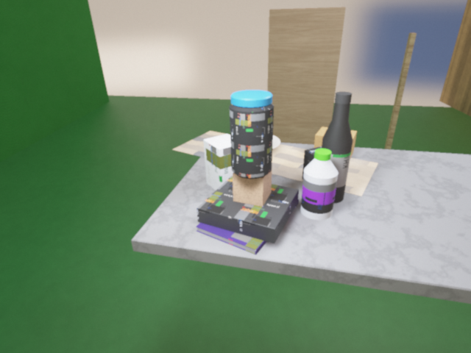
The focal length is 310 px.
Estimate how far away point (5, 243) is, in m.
2.037
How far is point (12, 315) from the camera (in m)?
1.540
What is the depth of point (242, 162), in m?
0.540
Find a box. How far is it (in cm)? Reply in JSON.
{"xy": [252, 190], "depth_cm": 58.0}
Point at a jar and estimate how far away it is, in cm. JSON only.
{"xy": [251, 133], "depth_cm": 51.2}
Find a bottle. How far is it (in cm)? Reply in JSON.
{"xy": [340, 141], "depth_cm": 61.0}
